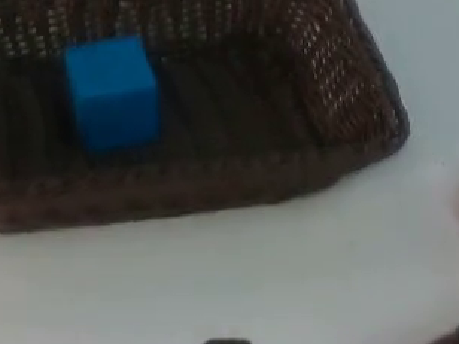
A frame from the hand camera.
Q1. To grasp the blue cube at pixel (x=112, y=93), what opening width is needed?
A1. 0.055 m

